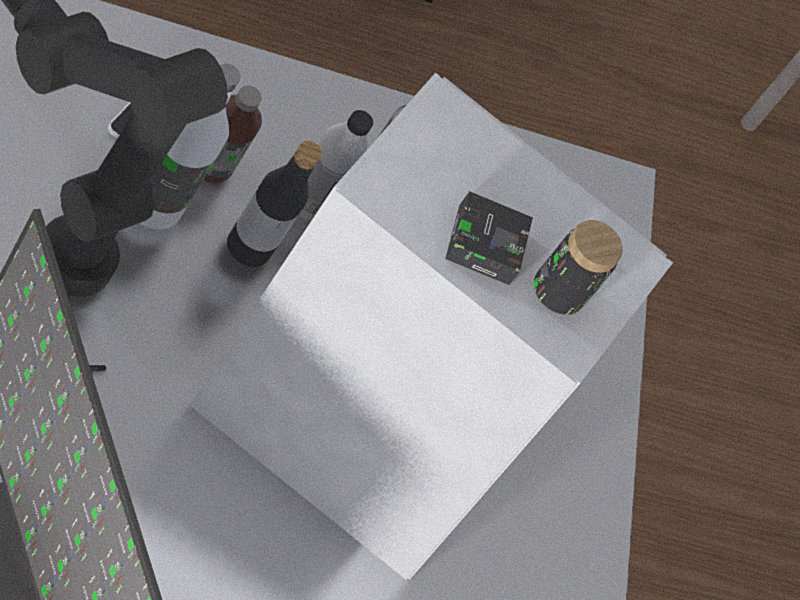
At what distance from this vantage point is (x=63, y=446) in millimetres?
3525

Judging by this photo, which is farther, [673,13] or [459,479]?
[673,13]

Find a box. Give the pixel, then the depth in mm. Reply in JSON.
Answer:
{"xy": [489, 238], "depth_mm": 3524}

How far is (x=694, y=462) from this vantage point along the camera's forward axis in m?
5.128

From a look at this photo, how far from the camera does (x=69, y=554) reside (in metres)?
3.547

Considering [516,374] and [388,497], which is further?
[388,497]

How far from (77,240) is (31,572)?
0.443m

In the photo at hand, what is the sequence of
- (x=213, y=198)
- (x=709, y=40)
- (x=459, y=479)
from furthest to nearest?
(x=709, y=40)
(x=213, y=198)
(x=459, y=479)

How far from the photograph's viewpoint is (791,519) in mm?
5141

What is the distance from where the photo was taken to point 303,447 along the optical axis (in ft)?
12.689

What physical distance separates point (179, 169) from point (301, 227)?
250 mm

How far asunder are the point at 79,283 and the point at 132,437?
0.199 m

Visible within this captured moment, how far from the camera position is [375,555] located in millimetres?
3932

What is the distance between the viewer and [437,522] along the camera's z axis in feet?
12.526

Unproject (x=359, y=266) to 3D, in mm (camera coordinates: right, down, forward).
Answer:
(-44, -37, 3585)

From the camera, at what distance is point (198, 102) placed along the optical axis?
361.9 centimetres

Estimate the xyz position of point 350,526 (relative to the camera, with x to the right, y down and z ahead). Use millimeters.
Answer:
(-59, 272, 3921)

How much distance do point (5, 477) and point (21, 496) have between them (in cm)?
4.9
